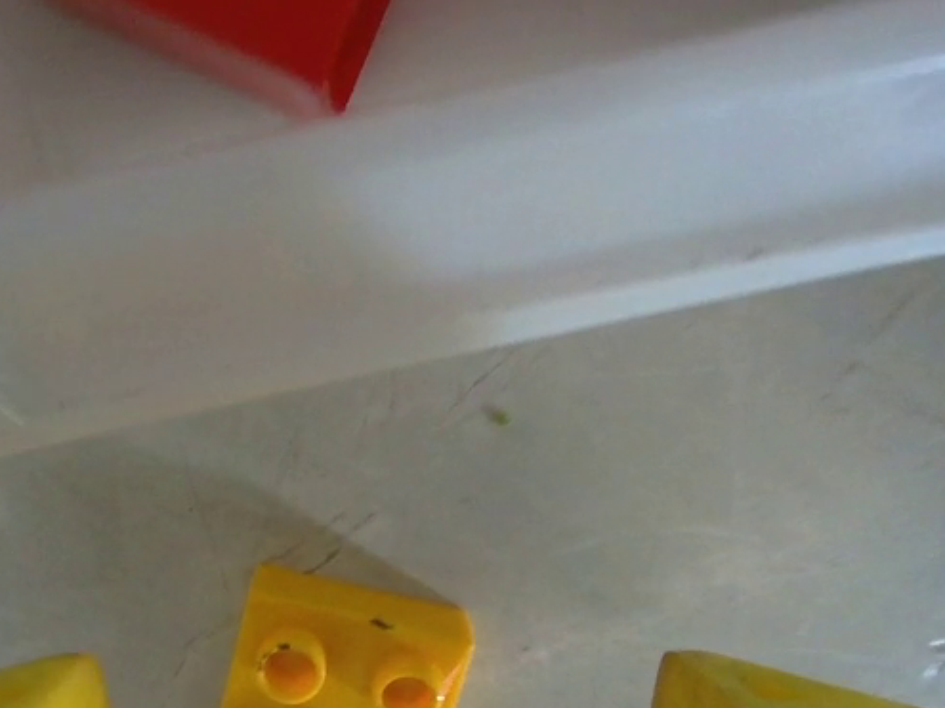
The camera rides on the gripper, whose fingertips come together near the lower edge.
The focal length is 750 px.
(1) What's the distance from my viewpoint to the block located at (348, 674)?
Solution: Its depth is about 3.9 in.
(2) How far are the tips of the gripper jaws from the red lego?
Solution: Something like 2.9 in.
